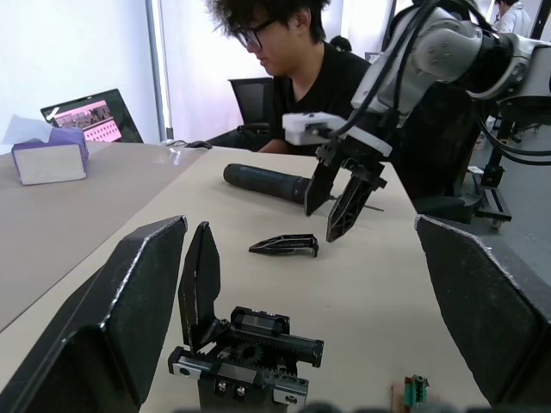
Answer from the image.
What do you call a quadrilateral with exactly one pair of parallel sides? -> A trapezoid (or trapezium)
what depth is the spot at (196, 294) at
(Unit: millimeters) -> 175
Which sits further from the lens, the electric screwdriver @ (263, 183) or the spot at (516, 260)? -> electric screwdriver @ (263, 183)
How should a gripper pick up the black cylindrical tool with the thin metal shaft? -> Grip it firmly around the middle of its thick black body, keeping clear of the thin shaft.
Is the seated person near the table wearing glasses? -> Yes, he is.
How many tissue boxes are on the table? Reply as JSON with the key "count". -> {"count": 1}
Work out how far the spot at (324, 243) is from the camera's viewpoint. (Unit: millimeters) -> 413
